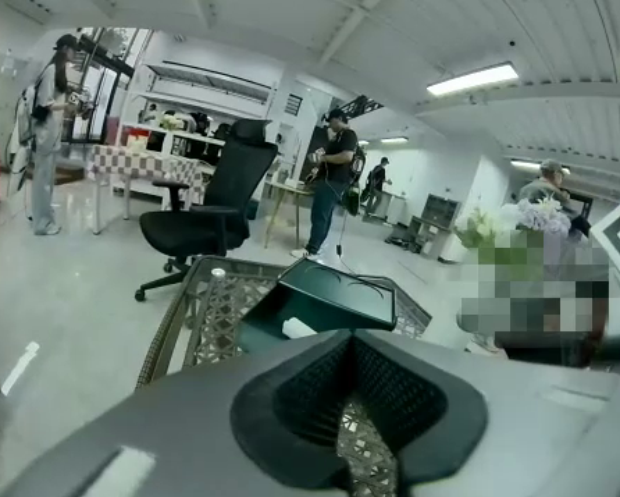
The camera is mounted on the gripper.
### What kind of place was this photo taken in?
An indoor workspace

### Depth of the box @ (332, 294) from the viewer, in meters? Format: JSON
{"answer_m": 0.42}

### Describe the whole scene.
Several people are standing around a bright room with a pale, shiny floor and ceiling lights. A black office chair stands near a table with a checked cloth, and there are flowers on the right, above a pixelated patch. In the foreground, a dark gripper is over a woven basket holding a dark green object.

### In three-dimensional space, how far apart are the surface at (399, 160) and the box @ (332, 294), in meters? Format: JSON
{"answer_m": 5.69}

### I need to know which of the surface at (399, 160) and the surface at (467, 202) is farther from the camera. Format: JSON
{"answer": "surface at (399, 160)"}

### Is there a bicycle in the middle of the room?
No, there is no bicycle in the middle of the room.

